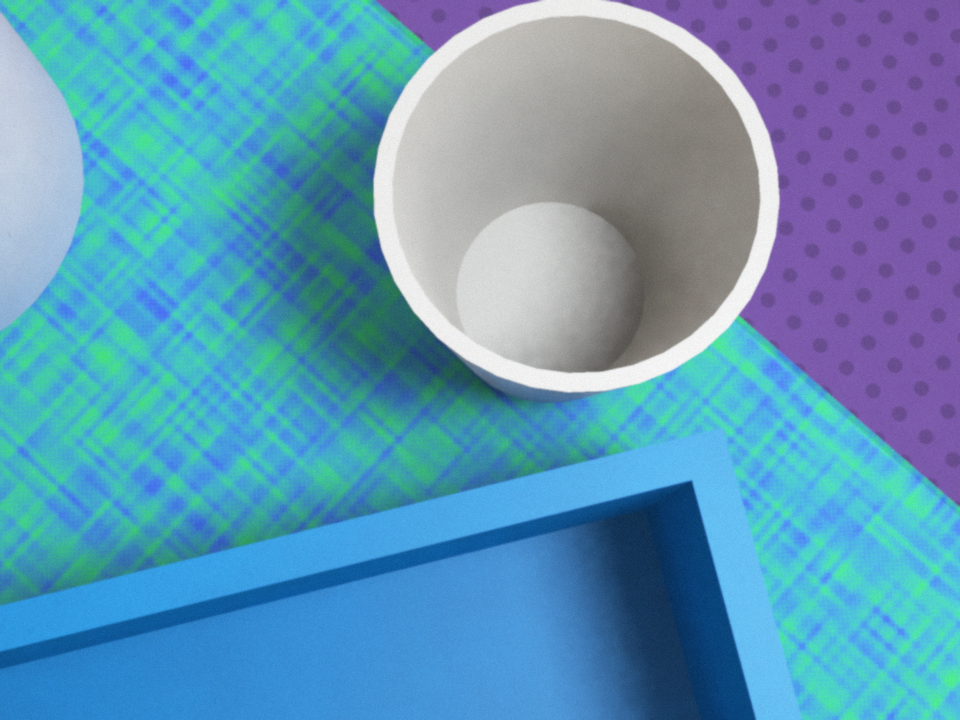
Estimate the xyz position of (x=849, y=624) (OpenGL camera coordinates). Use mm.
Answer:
(78, -56, -338)

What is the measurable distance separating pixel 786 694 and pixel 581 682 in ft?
0.254

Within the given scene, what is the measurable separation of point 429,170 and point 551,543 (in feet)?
0.296

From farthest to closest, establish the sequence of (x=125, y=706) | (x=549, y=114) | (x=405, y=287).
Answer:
(x=125, y=706) → (x=549, y=114) → (x=405, y=287)

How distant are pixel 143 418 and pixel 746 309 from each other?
819 millimetres

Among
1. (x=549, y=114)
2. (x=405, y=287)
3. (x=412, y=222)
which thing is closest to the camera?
(x=405, y=287)

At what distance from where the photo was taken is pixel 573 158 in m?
0.324

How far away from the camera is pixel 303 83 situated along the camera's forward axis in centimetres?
35.6

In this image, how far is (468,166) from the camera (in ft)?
1.018

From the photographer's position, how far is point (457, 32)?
1150 millimetres

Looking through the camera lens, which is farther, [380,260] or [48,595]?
[380,260]

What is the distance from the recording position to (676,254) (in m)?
0.317

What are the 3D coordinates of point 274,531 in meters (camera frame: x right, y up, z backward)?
(-0.044, -0.036, -0.340)

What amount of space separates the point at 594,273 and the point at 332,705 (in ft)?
0.349

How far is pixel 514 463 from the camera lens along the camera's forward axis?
13.51 inches

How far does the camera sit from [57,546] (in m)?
0.340

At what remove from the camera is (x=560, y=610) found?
33.5 cm

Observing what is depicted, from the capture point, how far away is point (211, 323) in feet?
1.140

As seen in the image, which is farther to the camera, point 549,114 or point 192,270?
point 192,270

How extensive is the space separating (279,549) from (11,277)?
0.101 meters

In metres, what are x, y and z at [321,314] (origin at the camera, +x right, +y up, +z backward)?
(-0.034, 0.010, -0.348)

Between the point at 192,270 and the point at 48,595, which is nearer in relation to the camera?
the point at 48,595

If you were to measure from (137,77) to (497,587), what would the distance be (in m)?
0.137
